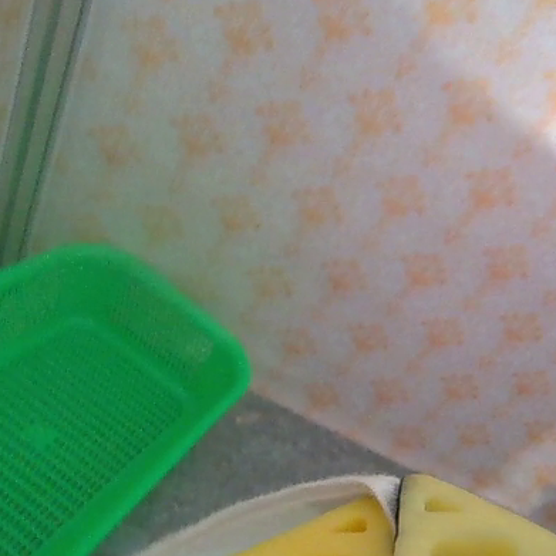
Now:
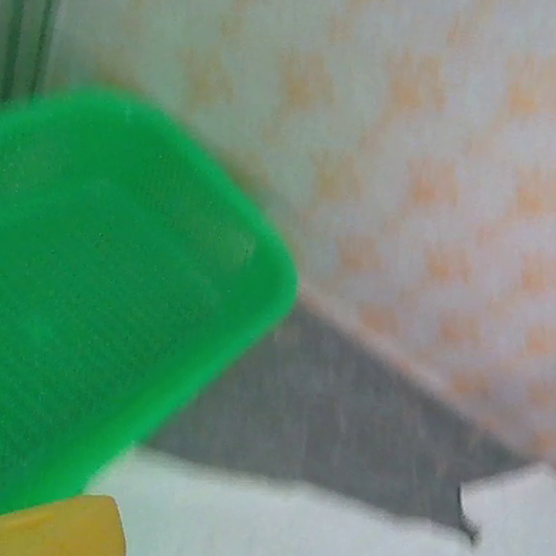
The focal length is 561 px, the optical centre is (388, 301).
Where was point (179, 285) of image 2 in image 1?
[152, 390]
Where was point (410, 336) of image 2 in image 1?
[351, 405]
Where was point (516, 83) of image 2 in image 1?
[388, 196]
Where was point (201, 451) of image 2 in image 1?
[186, 523]
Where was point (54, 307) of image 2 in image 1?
[52, 420]
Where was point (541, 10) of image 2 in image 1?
[392, 148]
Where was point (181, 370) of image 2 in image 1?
[165, 448]
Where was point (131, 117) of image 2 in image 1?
[102, 262]
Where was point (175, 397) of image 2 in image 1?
[164, 467]
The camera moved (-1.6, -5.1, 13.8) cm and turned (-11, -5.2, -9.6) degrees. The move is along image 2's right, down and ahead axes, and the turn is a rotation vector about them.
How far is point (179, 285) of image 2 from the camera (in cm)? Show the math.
Same point in image 1: (152, 390)
Lens distortion: small
With the camera's turn undone = (152, 390) rotated by (11, 5.2, 9.6) degrees = (209, 246)
Parallax in y = 246 - 285 = -39 px
Pixels from centre = 246 - 301 = -55 px
Depth = (focal length * move down - pixels from centre * move ahead) / parallax = (561 * (-5.1) - (-55) * 13.8) / (-39) = (-2861.1 - (-759)) / (-39) = -2102.1 / (-39) = 53.9 cm
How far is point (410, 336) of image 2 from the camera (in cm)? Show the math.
Same point in image 1: (351, 405)
Lens distortion: small
With the camera's turn undone = (351, 405) rotated by (11, 5.2, 9.6) degrees = (394, 293)
Parallax in y = 293 - 336 = -43 px
Pixels from centre = 293 - 301 = -8 px
Depth = (focal length * move down - pixels from centre * move ahead) / parallax = (561 * (-5.1) - (-8) * 13.8) / (-43) = (-2861.1 - (-110.4)) / (-43) = -2750.7 / (-43) = 64.0 cm
